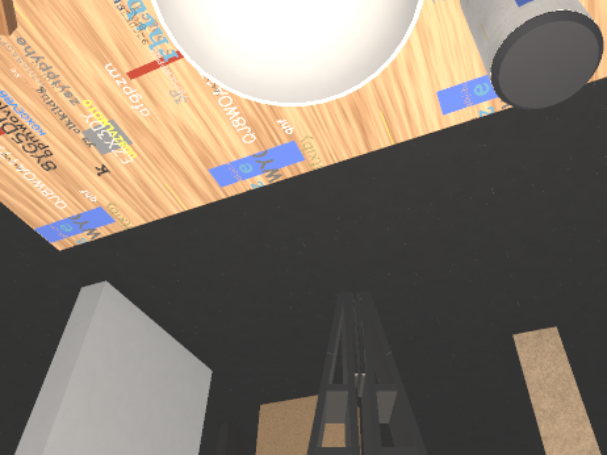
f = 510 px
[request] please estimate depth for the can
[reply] 30.6 centimetres
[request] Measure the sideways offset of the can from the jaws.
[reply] right 12.2 centimetres
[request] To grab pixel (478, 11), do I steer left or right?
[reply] right
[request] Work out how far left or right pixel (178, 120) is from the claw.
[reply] left 14.2 centimetres
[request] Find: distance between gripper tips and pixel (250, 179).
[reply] 43.4 centimetres
